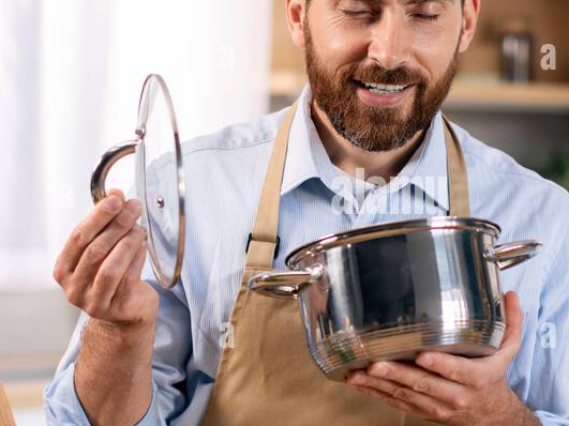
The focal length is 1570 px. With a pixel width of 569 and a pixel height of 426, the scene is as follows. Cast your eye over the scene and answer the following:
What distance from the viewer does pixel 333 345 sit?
60.9 inches

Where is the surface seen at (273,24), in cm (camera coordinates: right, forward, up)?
(-3, 413, 50)

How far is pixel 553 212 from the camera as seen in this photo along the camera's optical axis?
2063 millimetres

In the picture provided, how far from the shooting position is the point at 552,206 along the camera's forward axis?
2.07m

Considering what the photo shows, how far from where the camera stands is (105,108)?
3770 mm

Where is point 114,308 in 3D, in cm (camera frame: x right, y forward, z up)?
(-18, 168, -10)

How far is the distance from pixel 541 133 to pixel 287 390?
2944mm

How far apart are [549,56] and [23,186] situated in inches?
66.9

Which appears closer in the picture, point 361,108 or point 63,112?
point 361,108

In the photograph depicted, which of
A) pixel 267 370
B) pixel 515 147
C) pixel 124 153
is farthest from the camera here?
pixel 515 147

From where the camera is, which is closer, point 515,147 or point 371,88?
point 371,88

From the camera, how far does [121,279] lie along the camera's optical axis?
1.66m

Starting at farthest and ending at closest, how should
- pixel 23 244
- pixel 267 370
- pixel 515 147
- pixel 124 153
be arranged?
pixel 515 147
pixel 23 244
pixel 267 370
pixel 124 153

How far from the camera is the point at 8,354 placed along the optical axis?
3.84 meters

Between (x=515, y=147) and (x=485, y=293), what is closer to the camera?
(x=485, y=293)

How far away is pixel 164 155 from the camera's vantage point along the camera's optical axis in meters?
2.03

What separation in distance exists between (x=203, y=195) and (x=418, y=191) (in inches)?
11.1

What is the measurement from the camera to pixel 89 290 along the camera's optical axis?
165cm

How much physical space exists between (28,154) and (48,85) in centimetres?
17

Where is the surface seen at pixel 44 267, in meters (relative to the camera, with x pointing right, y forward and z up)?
(-0.56, 3.72, -0.13)

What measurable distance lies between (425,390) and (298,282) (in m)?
0.17

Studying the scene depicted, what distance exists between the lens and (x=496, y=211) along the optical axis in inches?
81.3

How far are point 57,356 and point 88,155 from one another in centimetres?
51
